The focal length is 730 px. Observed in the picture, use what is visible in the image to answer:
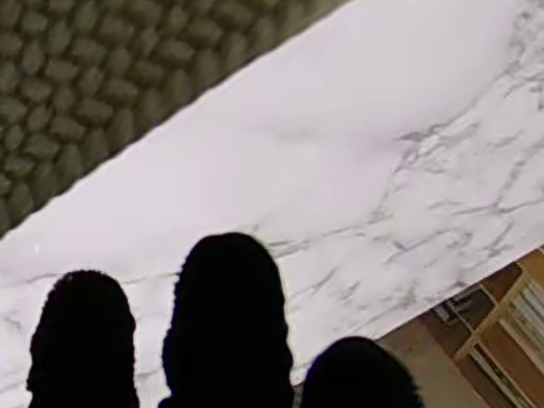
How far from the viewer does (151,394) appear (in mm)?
346

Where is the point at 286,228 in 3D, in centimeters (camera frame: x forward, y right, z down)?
(26.3, 0.3, 0.9)

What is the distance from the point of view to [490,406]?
0.73m

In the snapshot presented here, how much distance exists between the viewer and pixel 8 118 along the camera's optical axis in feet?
0.34

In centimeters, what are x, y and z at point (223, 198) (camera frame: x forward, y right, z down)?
(21.7, -1.5, -0.2)

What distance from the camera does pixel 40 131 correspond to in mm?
105

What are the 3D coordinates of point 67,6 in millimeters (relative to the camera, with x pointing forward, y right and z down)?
(102, -28, -27)

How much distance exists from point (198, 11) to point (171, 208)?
0.10 metres

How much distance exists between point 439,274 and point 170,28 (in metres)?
0.35

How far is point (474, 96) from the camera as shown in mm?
258

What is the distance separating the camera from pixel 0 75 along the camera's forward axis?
0.10 meters

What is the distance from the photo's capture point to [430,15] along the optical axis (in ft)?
0.65

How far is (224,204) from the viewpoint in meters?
0.22

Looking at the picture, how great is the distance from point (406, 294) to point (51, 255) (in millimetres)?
288

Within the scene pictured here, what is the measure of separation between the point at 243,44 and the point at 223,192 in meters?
0.10

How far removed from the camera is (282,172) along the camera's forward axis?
0.23 meters

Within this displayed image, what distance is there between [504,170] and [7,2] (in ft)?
0.88
